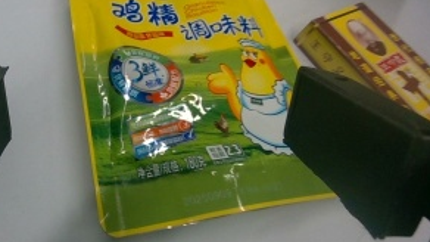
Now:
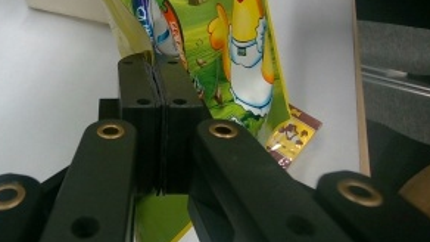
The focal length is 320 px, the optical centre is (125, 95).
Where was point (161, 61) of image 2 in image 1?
moved
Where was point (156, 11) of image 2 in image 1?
moved
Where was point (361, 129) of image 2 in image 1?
out of view
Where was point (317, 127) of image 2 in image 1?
out of view
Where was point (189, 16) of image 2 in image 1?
moved
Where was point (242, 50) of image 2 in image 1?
moved
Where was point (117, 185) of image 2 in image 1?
on the gripper
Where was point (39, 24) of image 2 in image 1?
out of view
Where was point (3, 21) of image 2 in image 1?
out of view
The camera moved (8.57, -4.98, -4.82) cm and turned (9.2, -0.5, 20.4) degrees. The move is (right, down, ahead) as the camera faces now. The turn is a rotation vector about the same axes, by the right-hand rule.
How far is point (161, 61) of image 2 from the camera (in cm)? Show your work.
Same point in image 1: it moved, so can't triangulate
Depth ~ 11.3 cm
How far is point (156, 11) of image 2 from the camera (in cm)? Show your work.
Same point in image 1: it moved, so can't triangulate
Depth ~ 12.6 cm
